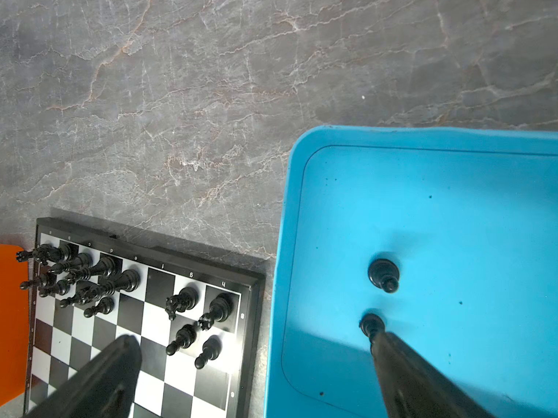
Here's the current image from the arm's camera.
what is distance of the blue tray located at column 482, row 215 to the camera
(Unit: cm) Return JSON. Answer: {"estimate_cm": 16.8}
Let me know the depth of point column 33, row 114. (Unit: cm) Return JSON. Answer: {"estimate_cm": 28.0}
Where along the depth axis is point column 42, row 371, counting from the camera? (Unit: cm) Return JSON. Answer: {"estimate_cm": 26.2}
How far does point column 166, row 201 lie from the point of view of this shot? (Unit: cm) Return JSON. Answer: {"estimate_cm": 23.3}
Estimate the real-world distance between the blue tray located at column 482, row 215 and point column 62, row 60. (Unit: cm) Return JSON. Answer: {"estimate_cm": 43.2}
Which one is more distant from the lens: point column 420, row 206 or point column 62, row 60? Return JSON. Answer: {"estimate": "point column 62, row 60"}
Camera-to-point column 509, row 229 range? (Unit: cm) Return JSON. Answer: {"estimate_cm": 16.5}
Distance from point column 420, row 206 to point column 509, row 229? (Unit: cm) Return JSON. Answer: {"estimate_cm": 4.8}
